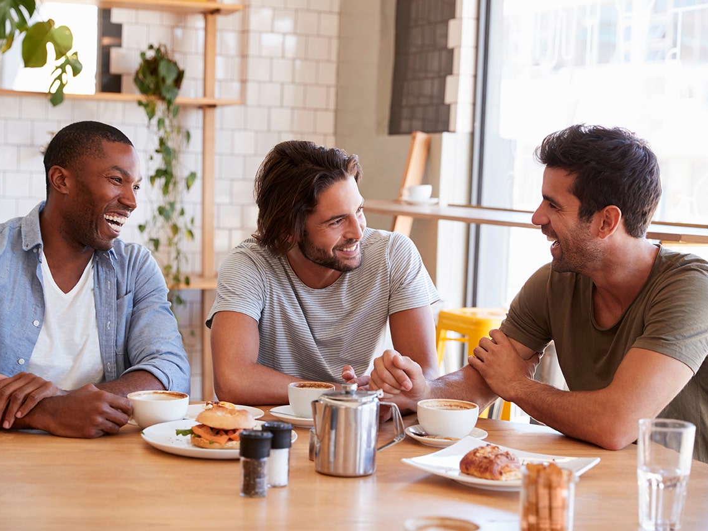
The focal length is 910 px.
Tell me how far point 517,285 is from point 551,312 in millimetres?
2008

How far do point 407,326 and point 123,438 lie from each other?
34.5 inches

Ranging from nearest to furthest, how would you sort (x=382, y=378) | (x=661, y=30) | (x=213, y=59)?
(x=382, y=378) < (x=661, y=30) < (x=213, y=59)

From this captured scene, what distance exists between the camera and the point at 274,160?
2428 millimetres

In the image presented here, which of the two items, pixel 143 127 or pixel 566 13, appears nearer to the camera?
pixel 566 13

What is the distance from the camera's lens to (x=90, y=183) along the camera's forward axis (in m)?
2.24

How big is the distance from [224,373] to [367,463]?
2.34 ft

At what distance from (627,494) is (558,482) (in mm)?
373

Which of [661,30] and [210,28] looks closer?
[661,30]

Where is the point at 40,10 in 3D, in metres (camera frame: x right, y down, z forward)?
(-1.59, -1.29, 4.59)

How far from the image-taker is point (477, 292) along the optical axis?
434 centimetres

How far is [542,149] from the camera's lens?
7.05 ft

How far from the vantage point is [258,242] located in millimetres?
2423

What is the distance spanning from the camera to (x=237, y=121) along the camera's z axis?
5.02m

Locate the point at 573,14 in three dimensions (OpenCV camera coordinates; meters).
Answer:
(0.91, -1.04, 3.78)

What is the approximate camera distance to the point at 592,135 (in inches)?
80.3

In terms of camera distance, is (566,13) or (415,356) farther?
(566,13)

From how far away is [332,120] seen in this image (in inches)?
207

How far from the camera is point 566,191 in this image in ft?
6.75

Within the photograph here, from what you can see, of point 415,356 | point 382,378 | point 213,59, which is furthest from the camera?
point 213,59

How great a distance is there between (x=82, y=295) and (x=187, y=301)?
276cm

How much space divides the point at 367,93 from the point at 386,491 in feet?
12.2

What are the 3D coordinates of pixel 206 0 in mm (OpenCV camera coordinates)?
(-751, -1352, 4633)
